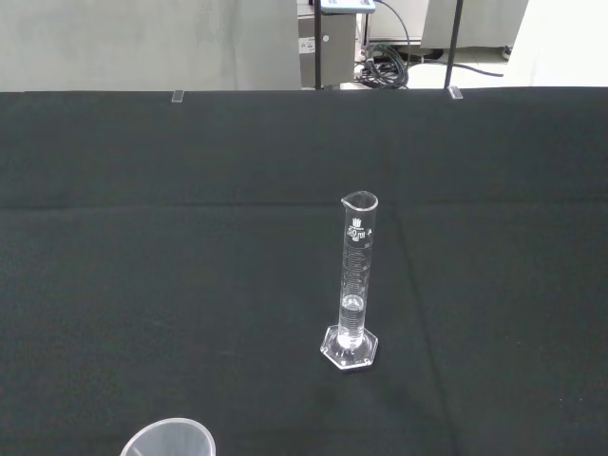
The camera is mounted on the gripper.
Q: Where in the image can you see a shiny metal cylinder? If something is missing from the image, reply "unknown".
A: unknown
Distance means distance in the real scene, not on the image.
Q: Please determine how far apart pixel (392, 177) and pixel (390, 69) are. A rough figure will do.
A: 1867 mm
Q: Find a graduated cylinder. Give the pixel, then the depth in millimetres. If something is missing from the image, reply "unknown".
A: (355, 285), 542 mm
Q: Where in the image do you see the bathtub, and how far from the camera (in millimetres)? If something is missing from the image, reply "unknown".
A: unknown
